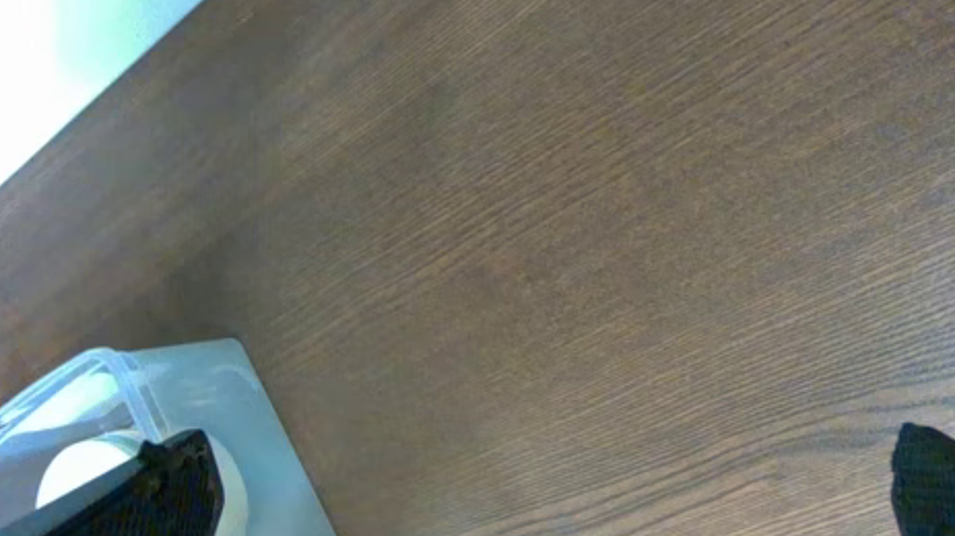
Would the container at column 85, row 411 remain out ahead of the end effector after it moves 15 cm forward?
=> Yes
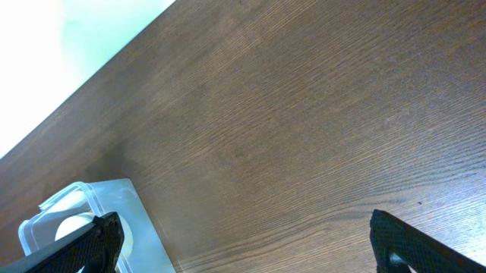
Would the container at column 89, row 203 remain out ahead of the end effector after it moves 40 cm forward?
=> No
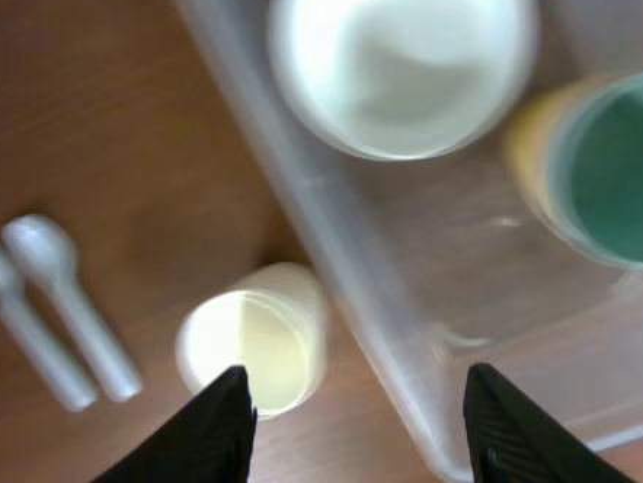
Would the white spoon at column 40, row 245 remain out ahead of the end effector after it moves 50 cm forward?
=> No
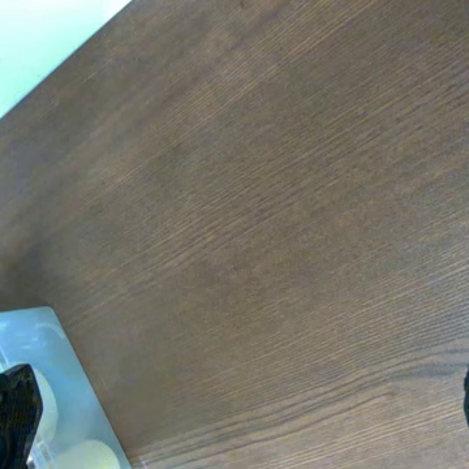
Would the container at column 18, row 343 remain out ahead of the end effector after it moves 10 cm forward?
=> Yes
